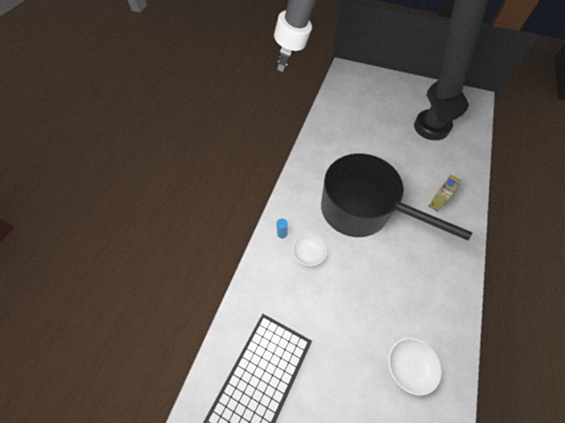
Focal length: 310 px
Verify: the bowl at (414, 366) has smaller depth from the camera than the pot at (369, 197).
yes

Tell me if point (330, 218) is farther away than point (107, 394).
no

Need the farther of point (276, 323) and the box at (444, 193) from the camera.
box at (444, 193)

How far is the pot at (369, 197) to the box at (444, 193)? Measure in meters. Digits only.
0.194

Okay, point (232, 249) versus point (463, 112): which one's closer to the camera?
point (463, 112)

Need depth of point (450, 104) from the camera. Measure in meters. Digits only.
0.887

Calculate the distance from point (232, 249) to the bowl at (414, 366). Measure in meters. Digits only.
1.137

